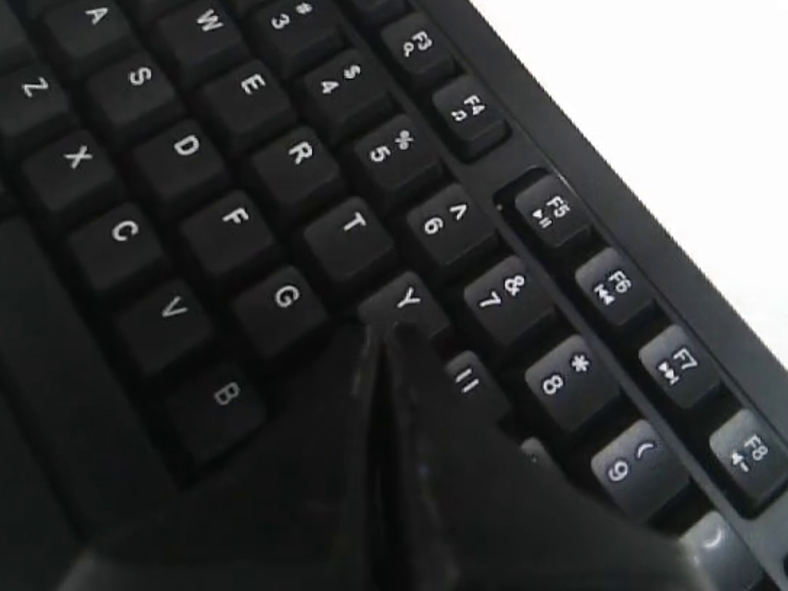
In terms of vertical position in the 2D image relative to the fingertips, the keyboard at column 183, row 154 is further up.
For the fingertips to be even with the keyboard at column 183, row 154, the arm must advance 0.04 m.
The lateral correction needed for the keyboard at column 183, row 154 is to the left.
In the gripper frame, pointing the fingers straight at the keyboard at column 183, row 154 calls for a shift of 0.04 m to the left and 0.03 m up.
